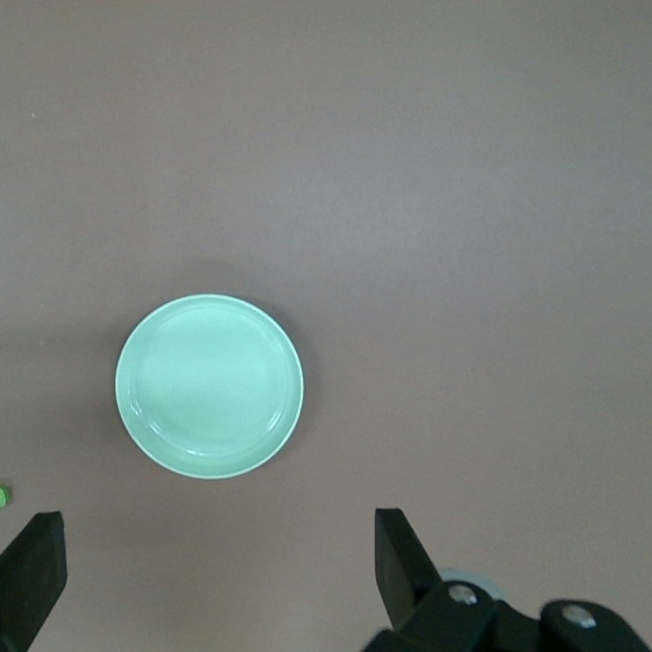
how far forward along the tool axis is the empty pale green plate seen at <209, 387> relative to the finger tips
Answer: Around 16.1 inches.
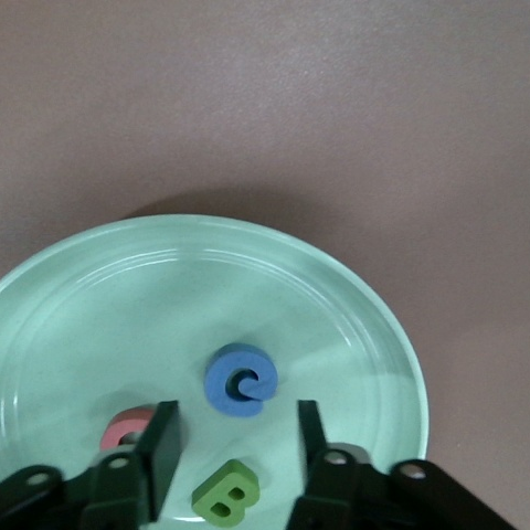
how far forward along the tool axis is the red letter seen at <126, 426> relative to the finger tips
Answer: Around 0.9 inches.
